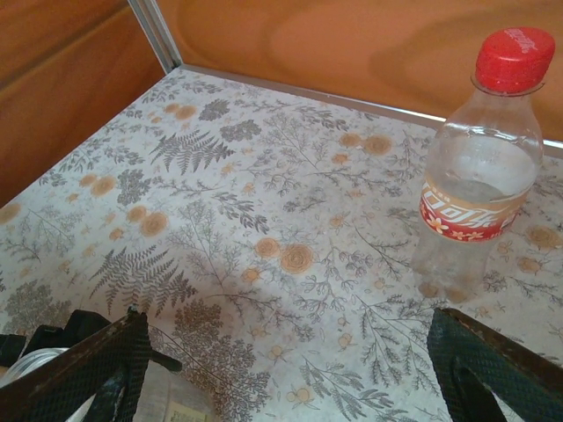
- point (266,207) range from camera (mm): 450
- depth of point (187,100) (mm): 653
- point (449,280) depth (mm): 294
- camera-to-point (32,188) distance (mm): 591
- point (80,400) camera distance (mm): 65
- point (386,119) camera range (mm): 503
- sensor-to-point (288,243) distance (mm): 408
